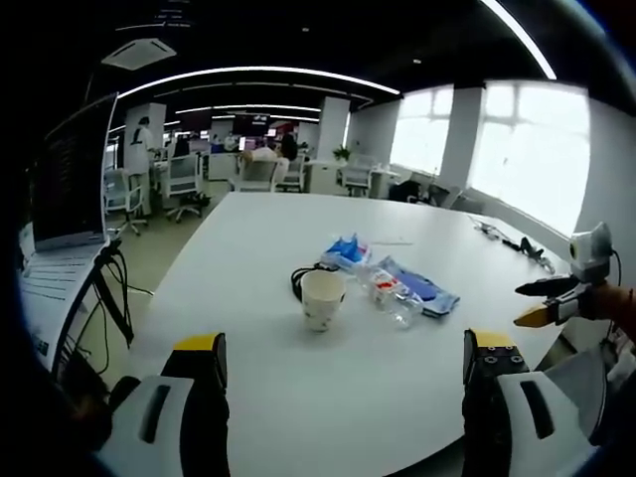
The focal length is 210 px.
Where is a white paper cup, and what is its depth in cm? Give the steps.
Position in the image: (323, 287)
Opposite edges: (323, 270), (323, 330)
Span in the image = 330 - 270 = 60 px
True span: about 9.6 cm
Distance = focal length * true span / span in the image = 210 * 9.6 / 60 = 33.6 cm
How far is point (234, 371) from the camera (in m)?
0.224
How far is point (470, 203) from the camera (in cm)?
214.6
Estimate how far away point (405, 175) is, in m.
3.880
